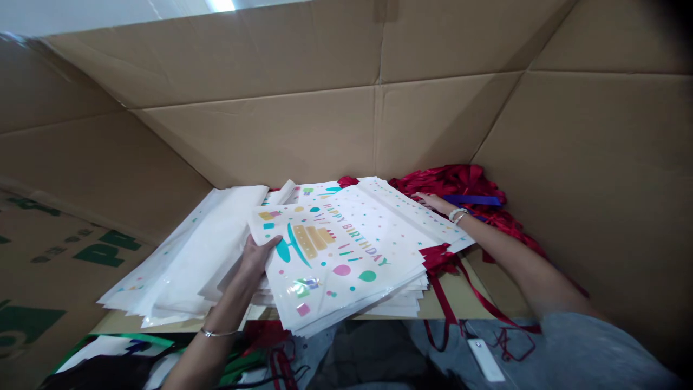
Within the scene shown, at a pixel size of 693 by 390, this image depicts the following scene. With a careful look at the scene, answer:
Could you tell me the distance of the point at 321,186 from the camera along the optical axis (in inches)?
28.81

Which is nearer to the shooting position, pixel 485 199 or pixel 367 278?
pixel 367 278

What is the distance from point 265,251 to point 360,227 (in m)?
0.26

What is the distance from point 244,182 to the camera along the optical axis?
0.74 metres

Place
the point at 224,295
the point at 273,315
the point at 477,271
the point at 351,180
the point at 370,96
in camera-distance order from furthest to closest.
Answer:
the point at 351,180 > the point at 370,96 > the point at 477,271 > the point at 273,315 > the point at 224,295

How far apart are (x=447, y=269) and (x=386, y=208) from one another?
24.8 cm

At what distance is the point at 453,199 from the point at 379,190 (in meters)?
0.24

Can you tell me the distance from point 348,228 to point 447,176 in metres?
0.45

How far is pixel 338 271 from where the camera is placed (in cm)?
37.2

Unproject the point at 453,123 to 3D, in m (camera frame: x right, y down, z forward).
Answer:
(0.334, -0.296, 0.520)

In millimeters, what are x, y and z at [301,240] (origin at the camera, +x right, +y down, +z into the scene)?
(-109, 149, 434)

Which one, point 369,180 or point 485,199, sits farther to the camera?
point 369,180

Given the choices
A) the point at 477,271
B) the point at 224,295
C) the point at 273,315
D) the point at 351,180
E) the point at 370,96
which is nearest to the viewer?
the point at 224,295

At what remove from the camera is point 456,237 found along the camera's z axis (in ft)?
1.43

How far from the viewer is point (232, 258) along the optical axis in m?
0.39

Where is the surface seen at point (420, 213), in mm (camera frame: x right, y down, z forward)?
(230, 71, 516)

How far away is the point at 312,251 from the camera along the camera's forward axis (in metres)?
0.41

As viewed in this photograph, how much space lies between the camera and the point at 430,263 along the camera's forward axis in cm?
38.6

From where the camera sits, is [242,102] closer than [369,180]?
Yes

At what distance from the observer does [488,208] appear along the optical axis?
540 mm

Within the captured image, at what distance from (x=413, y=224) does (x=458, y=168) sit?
360 millimetres

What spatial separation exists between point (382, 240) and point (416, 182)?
36.9cm

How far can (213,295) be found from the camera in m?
0.33
